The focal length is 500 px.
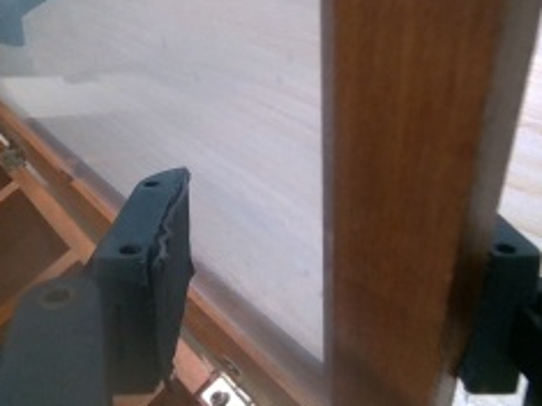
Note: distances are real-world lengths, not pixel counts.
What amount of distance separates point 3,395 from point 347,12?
0.053 metres

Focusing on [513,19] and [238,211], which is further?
[238,211]

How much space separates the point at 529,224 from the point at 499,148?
0.158m

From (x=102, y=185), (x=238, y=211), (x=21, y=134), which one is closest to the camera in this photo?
(x=238, y=211)

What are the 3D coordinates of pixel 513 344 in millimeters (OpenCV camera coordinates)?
(35, 21, 75)

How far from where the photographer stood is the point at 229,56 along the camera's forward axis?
0.243 feet

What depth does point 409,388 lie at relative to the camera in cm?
7.4

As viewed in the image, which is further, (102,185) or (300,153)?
(102,185)

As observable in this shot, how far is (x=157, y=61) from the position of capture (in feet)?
0.299

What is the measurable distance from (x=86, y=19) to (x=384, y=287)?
9.4cm

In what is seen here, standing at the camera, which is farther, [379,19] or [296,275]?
[296,275]

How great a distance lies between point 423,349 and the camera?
2.68 inches

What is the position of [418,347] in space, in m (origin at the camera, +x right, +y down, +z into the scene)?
(0.019, 0.019, 0.068)

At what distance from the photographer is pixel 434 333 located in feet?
0.214

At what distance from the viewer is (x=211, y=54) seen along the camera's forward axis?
0.254ft

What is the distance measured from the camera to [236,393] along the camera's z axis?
117mm

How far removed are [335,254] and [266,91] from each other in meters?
0.025

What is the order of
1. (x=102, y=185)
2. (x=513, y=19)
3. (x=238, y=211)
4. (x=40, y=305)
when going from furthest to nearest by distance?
(x=102, y=185), (x=238, y=211), (x=40, y=305), (x=513, y=19)

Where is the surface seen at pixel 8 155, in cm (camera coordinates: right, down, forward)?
(-12.7, -2.3, 23.6)

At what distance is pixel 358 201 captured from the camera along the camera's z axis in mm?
63

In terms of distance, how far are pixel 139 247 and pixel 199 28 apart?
3.5cm

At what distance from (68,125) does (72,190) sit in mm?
26

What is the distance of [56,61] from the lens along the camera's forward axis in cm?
15.8
